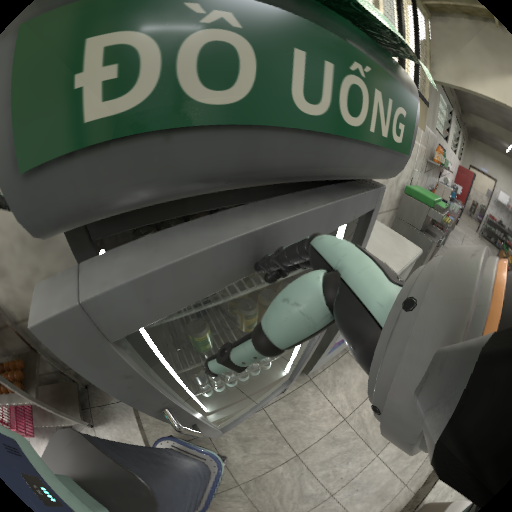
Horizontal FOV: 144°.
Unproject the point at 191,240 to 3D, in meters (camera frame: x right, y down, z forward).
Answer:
(-0.050, -0.012, 0.152)

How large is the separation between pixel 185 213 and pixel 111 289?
0.534 ft

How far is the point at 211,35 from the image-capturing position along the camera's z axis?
7.6cm

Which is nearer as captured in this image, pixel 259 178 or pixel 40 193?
pixel 40 193

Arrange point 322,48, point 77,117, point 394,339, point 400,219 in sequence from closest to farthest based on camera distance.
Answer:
point 394,339 < point 77,117 < point 322,48 < point 400,219

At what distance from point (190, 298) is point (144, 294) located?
4.1 centimetres

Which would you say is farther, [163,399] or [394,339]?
[163,399]

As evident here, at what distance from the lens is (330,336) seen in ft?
3.171

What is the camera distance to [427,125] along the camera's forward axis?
1489mm

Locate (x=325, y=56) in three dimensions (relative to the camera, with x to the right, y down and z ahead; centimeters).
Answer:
(6.5, -18.6, 11.7)

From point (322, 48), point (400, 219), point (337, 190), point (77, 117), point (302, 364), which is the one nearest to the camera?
point (77, 117)

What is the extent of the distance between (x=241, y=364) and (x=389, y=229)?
1.775 m

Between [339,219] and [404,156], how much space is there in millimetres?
215

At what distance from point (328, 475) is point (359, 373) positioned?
848 millimetres

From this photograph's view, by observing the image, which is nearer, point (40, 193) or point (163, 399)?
point (40, 193)

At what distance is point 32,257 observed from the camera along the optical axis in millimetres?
489

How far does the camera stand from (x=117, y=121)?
0.283 feet

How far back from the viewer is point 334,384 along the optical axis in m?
1.249

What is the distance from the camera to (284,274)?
0.180 m

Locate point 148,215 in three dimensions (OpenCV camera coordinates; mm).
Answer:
(-132, -50, 224)

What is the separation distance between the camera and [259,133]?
148 mm

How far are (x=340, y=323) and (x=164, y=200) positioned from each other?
0.177 meters

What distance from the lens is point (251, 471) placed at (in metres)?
0.742
